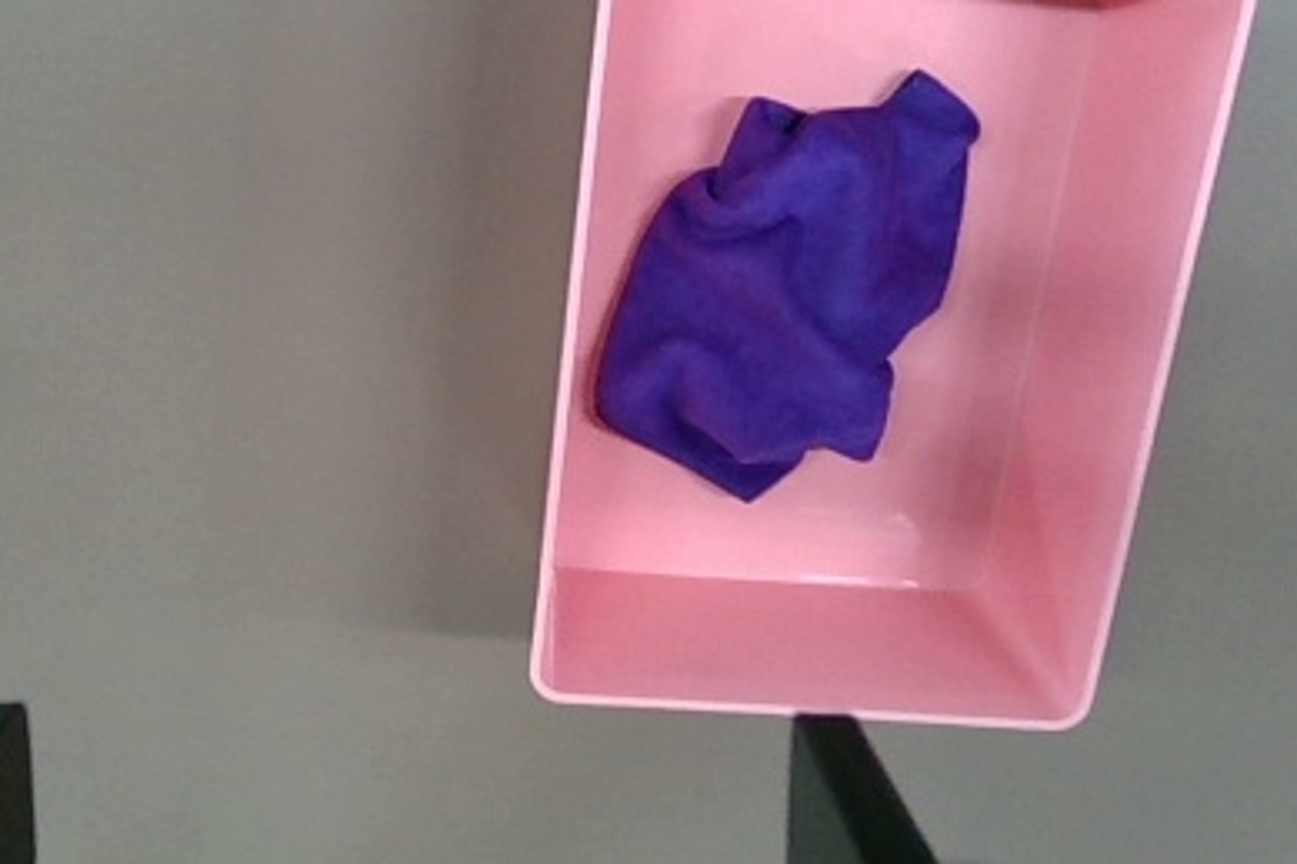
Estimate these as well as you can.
Question: Compared to 0.2 metres, is the cloth at (791, 261) wider?
Options: Yes | No
Answer: No

Question: Next: overall length of the cloth at (791, 261).
Options: 0.180 metres | 0.094 metres | 0.345 metres
Answer: 0.180 metres

Question: Next, the distance between the pink bin at (941, 578) and the cloth at (791, 261).
Options: 0.197 metres | 0.105 metres
Answer: 0.197 metres

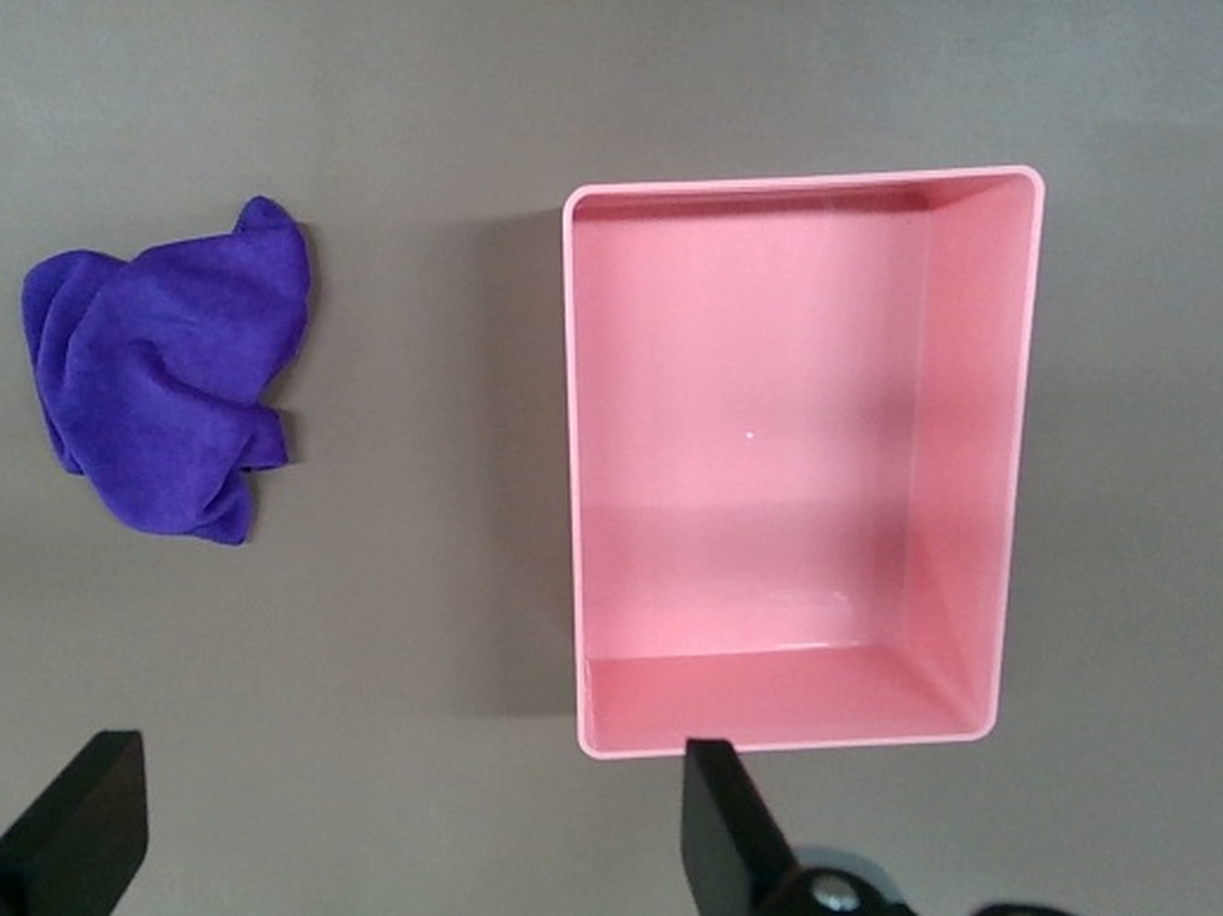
Question: Next, the distance between the pink bin at (800, 349) and the cloth at (159, 349).
Options: 0.391 metres | 0.178 metres | 1.883 metres | 0.858 metres
Answer: 0.391 metres

